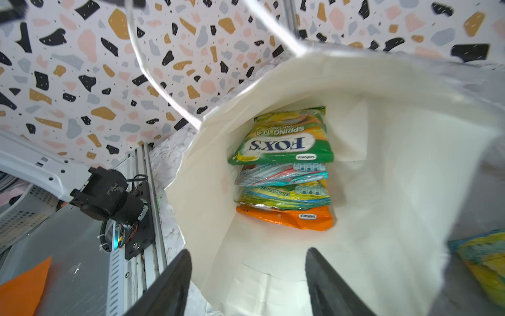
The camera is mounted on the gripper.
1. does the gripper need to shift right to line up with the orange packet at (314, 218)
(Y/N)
Y
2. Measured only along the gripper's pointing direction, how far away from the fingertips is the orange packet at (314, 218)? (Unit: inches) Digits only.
4.7
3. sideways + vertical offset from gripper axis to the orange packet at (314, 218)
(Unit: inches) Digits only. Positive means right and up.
[3.7, -3.7]
